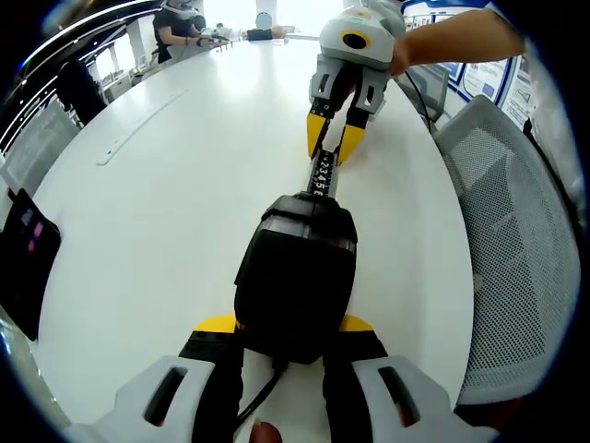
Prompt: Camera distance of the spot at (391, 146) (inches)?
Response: Somewhere near 9.7 inches.

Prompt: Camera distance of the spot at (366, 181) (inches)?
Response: Somewhere near 8.0 inches.

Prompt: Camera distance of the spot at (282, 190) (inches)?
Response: Somewhere near 7.7 inches.

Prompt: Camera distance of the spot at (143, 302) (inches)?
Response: Somewhere near 5.1 inches.

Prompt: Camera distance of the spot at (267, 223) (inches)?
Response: Somewhere near 2.7 inches.

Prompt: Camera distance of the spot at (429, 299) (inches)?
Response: Somewhere near 5.4 inches.

